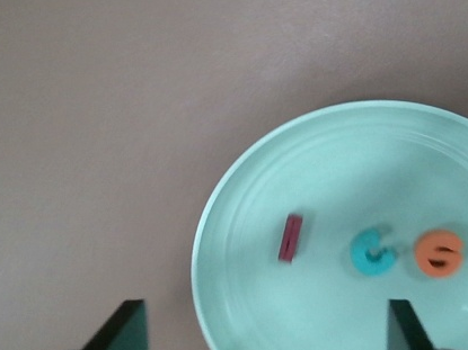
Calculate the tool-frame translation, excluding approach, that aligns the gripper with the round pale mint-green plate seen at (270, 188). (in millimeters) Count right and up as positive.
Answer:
[-4, 33]
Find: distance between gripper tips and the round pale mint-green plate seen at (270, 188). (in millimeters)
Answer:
84
